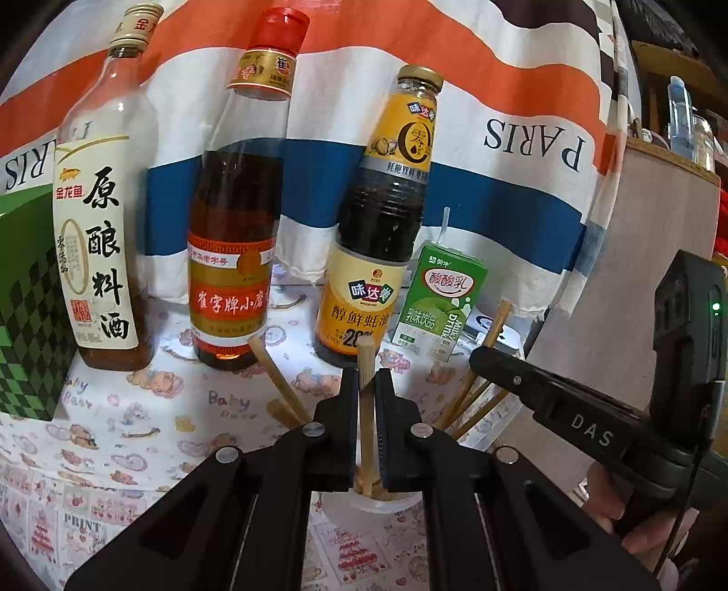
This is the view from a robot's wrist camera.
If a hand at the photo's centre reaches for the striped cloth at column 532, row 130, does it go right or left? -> Right.
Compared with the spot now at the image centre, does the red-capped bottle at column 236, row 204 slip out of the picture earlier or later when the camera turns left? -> Later.
